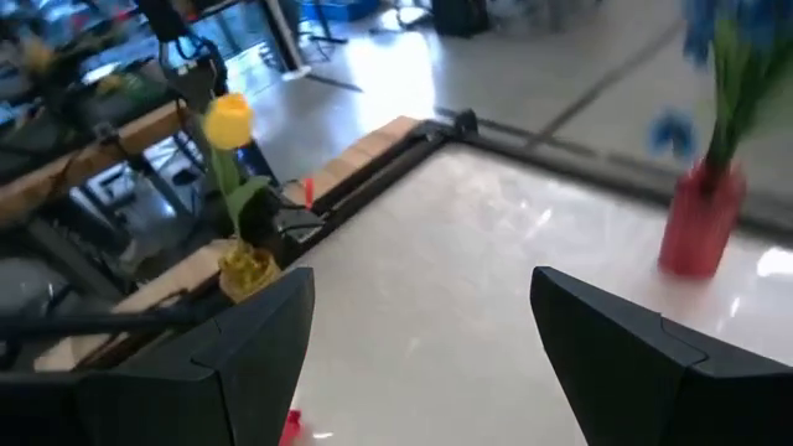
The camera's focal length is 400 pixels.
Distance of the bloom at (682, 135) from the lens? Report lengths in millimeters. A rough figure will do. Don't use digits. two hundred seventeen millimetres
Distance of the yellow tulip at (229, 117) from the lens? Report lengths in millimeters. A rough figure will do. Don't use digits. three hundred twenty millimetres
Which way is the yellow tulip at (229, 117) from the gripper, left or right? left
Test item: indicate whether the bloom at (682, 135) is located left or right of the gripper. right
